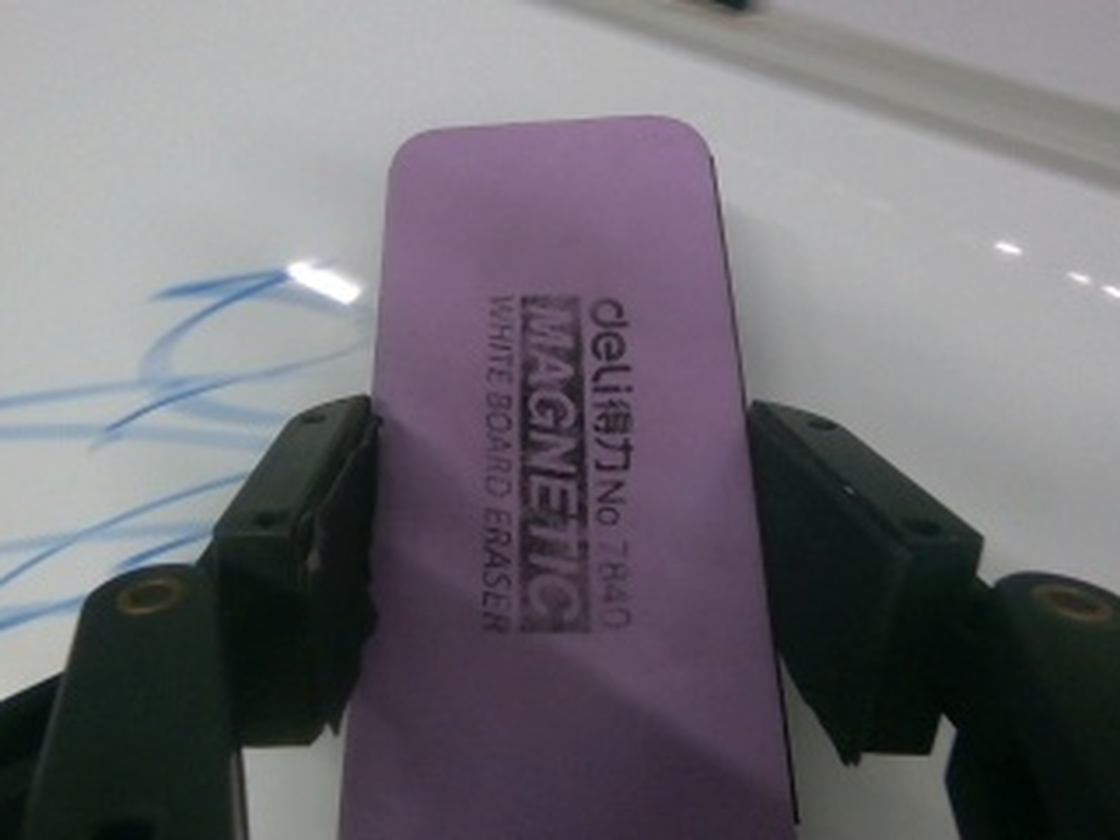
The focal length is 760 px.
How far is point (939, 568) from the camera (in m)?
0.064
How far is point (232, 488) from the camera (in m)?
0.131
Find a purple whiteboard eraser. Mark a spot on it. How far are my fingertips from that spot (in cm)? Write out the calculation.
Where the fingertips would meet: at (541, 463), depth ~ 11.2 cm
Purple whiteboard eraser: at (568, 701), depth ~ 7.9 cm
Forward = object depth - fingertip depth = 7.9 - 11.2 = -3.3 cm
Right of the fingertips ~ 0.0 cm
Down from the fingertips ~ 2.3 cm
Total distance = sqrt(forward**2 + right**2 + down**2) = sqrt((-3.3)**2 + 0.0**2 + 2.3**2) = 4.0 cm
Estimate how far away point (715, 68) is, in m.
0.155
